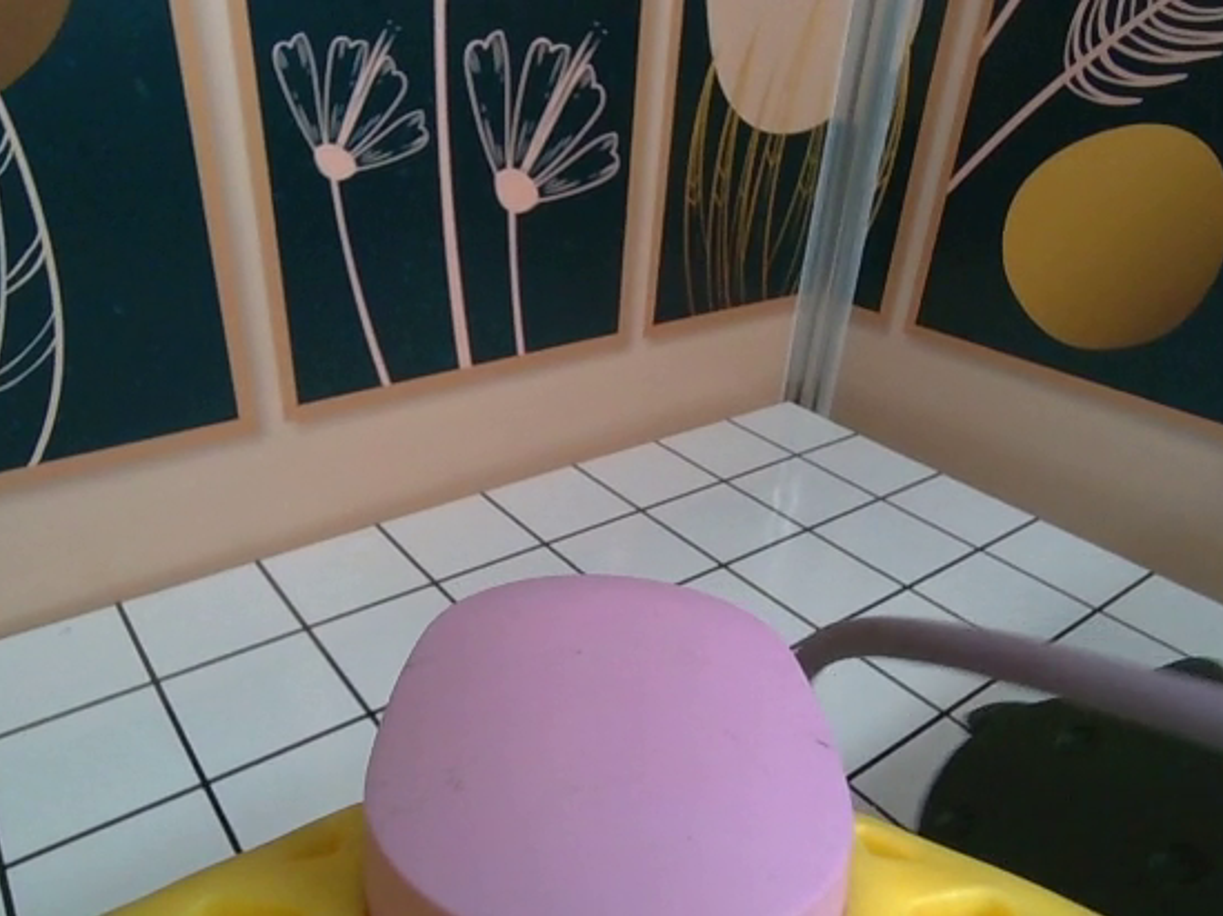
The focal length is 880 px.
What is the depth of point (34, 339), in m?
0.523
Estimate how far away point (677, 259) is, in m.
0.811
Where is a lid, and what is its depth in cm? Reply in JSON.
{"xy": [608, 805], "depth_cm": 6.5}
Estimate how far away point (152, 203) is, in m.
0.530
